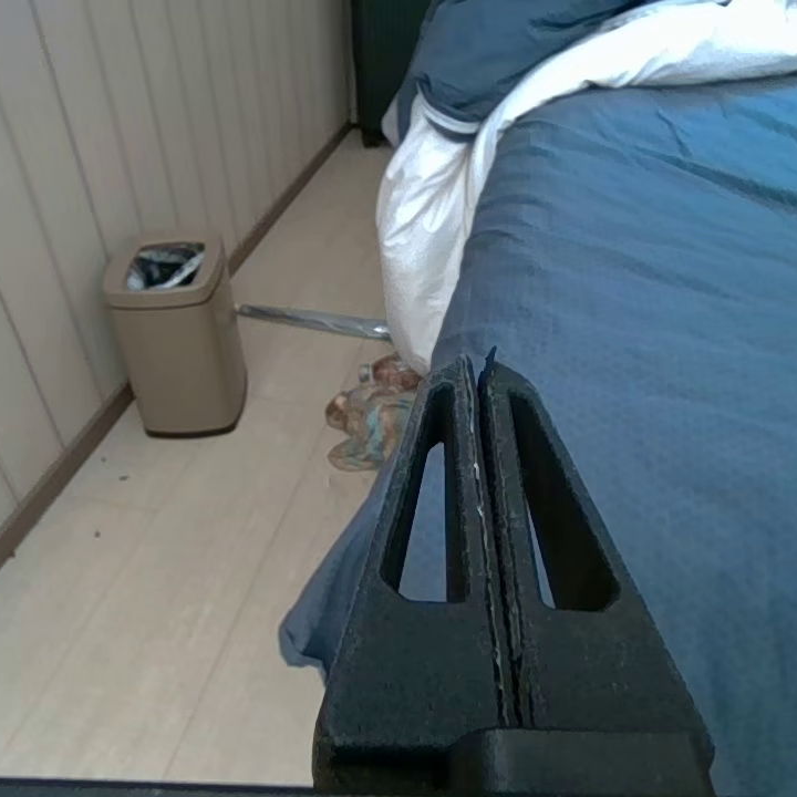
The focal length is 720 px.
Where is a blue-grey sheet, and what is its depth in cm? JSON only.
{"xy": [792, 275], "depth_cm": 49.5}
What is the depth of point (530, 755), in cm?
6.2
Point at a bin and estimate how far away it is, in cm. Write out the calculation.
Pixel: (176, 324)
Opposite edges: (156, 233), (193, 433)
Apparent size = sqrt((193 - 156)^2 + (433 - 233)^2) = 203 px
Actual size ≈ 29.9 cm
Distance from the camera = focal length * actual size / apparent size = 720 * 29.9 / 203 = 106.0 cm
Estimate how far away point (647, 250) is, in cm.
51.4
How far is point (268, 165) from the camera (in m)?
1.558
